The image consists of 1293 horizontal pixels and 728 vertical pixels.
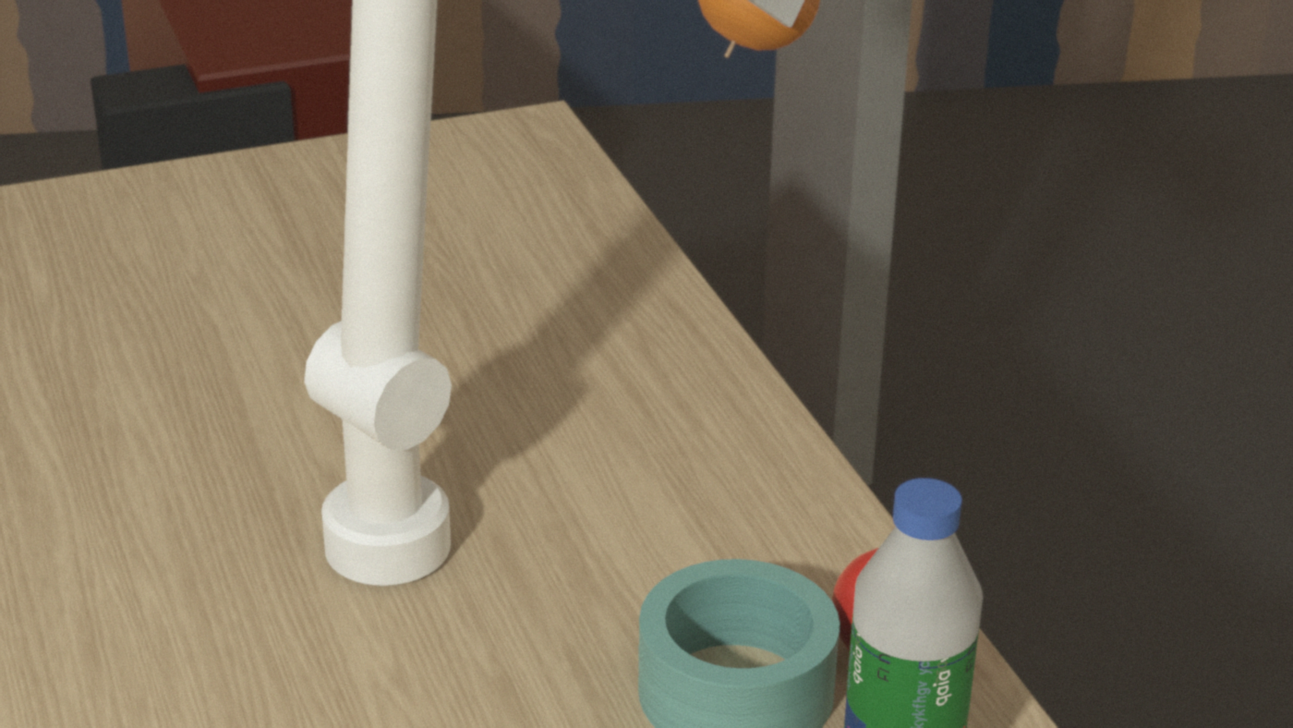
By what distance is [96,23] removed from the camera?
3422 millimetres

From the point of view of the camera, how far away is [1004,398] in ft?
9.512

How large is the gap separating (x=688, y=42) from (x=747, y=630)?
246.8cm

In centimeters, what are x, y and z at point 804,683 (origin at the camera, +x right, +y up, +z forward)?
(7.9, -15.9, 111.2)

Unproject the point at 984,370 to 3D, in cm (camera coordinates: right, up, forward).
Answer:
(44.7, -0.8, 295.7)

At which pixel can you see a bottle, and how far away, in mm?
[915,619], 1018 mm

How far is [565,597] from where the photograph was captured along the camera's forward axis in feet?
4.043

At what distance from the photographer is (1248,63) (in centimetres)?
373.0

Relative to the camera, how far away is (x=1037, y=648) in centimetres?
247.5

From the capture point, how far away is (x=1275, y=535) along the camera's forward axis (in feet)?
8.717

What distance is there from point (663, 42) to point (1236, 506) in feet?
4.260

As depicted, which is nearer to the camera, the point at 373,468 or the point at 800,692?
the point at 800,692

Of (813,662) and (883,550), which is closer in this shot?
(883,550)

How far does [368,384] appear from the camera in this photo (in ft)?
3.844

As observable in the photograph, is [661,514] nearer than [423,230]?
No

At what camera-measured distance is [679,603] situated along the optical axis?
1.165 metres

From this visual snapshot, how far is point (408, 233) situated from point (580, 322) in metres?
0.343

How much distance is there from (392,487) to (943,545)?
0.340 meters
